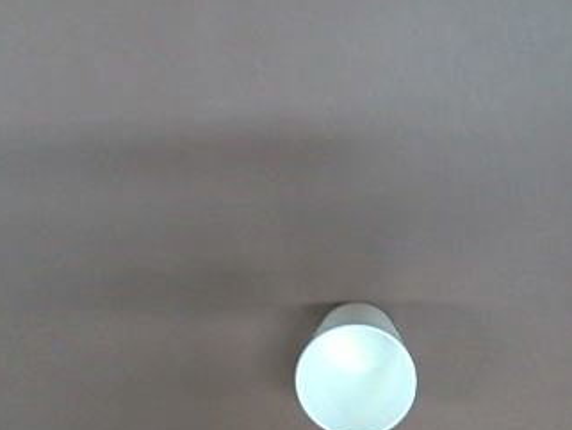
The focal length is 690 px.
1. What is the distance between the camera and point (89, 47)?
approximately 19.4 inches
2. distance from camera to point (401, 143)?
approximately 18.8 inches
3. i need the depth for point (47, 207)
approximately 20.3 inches
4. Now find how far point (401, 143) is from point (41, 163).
approximately 10.3 inches
